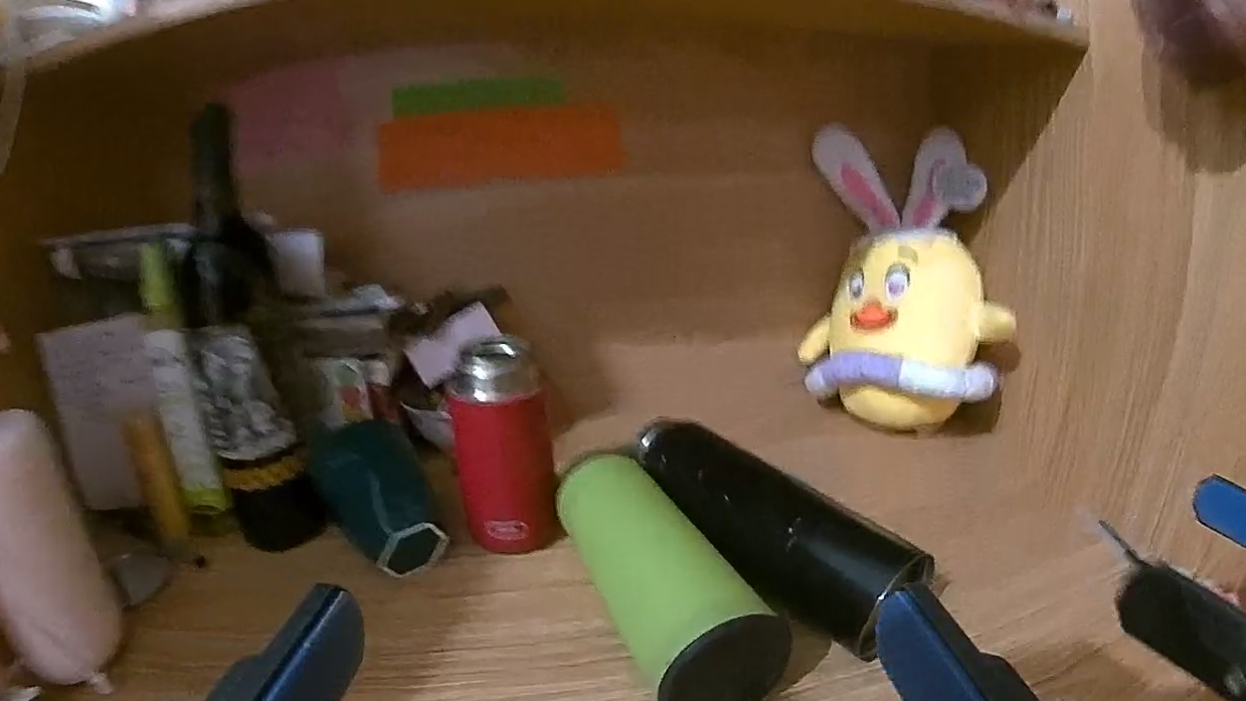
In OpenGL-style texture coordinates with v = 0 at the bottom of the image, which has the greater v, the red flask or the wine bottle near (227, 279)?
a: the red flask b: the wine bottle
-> b
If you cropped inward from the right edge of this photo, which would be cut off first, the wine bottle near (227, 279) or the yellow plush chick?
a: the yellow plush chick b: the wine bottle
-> a
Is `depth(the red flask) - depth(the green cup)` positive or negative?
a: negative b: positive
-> b
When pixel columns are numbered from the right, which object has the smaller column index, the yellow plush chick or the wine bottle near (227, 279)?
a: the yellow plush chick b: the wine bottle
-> a
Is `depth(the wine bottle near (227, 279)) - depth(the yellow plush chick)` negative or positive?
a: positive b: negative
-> b
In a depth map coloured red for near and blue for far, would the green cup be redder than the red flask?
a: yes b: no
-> a
